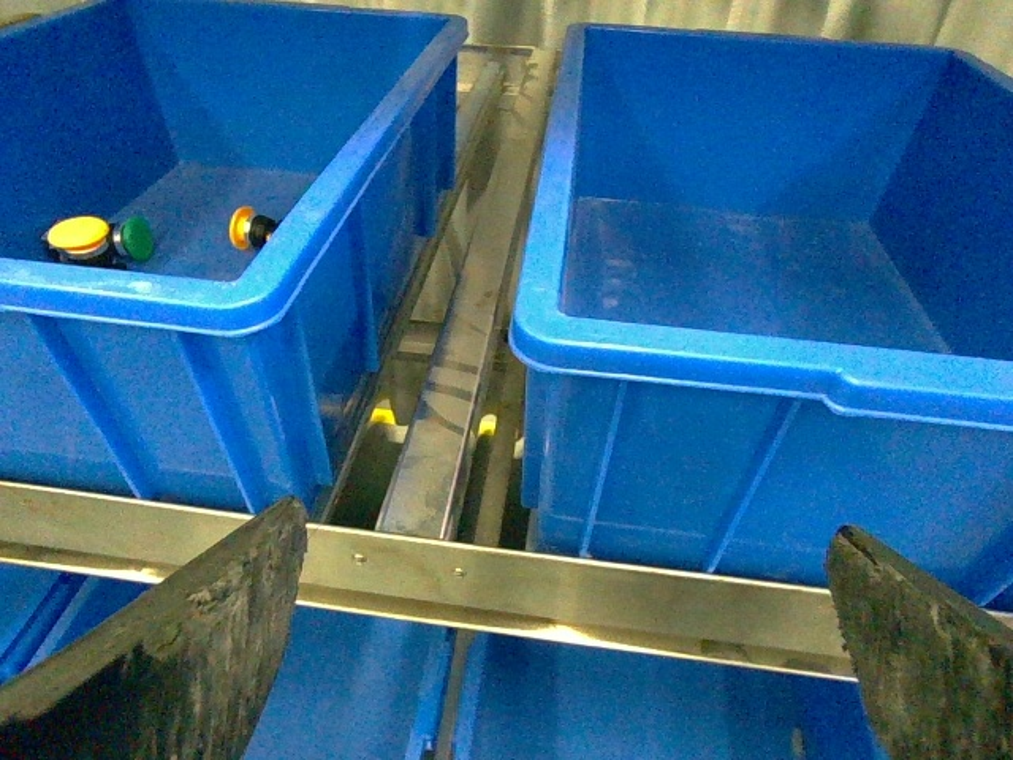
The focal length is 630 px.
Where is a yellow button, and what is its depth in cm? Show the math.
Pixel: (79, 233)
Endpoints: (48, 234), (106, 234)
Size in pixels = 106 - 48 = 58 px
Physical size: about 4.4 cm
Distance = focal length * physical size / size in pixels = 630 * 4.4 / 58 = 47.8 cm
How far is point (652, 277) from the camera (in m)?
0.58
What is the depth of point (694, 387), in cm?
24.1
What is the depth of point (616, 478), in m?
0.29
